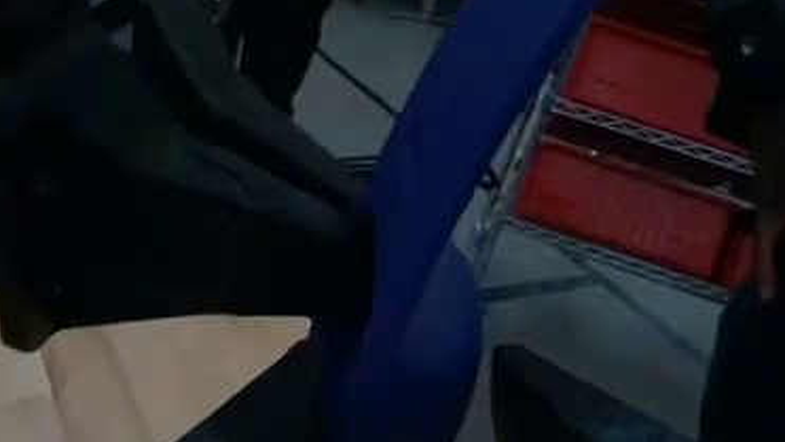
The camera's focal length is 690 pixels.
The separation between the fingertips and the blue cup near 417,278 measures 1.7 cm.
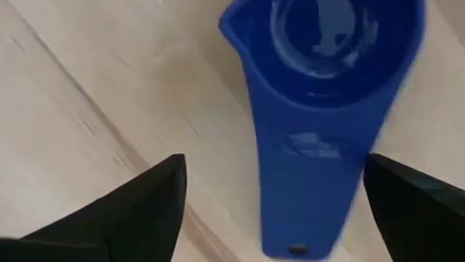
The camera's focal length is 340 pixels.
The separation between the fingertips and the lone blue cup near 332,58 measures 4.0 cm.
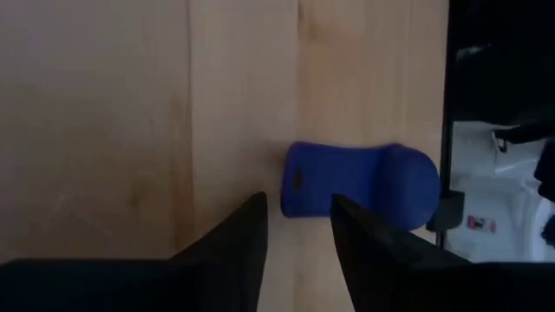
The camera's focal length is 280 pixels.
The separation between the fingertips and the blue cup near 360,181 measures 4.3 cm.
